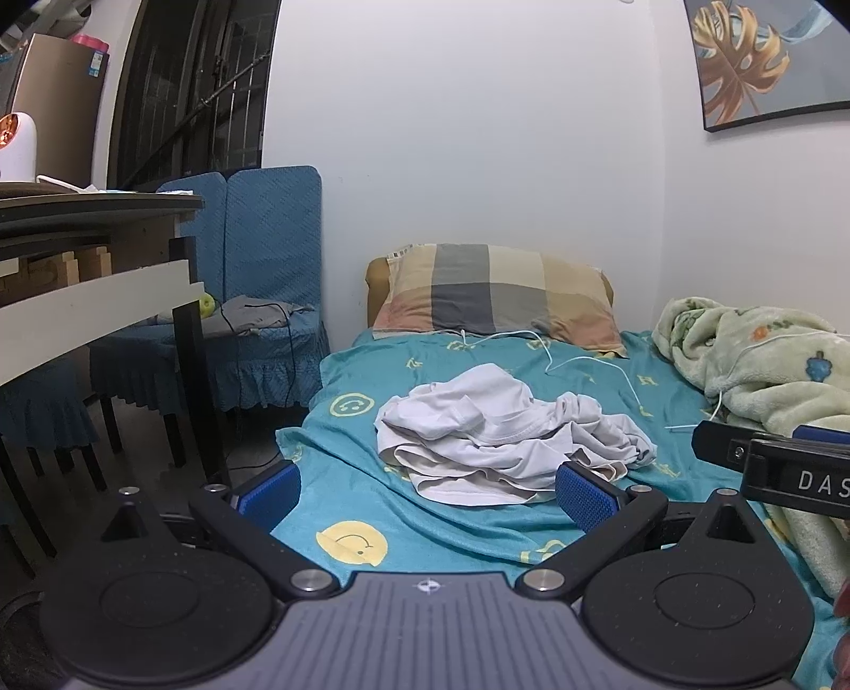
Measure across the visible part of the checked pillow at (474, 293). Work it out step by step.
Actual span ≈ 80.7 cm
Edges: (368, 286), (612, 304)
Span in the image = √((612 − 368)² + (304 − 286)²) = 245 px
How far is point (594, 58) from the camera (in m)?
1.10
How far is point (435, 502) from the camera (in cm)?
41.6
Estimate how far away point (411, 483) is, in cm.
44.5
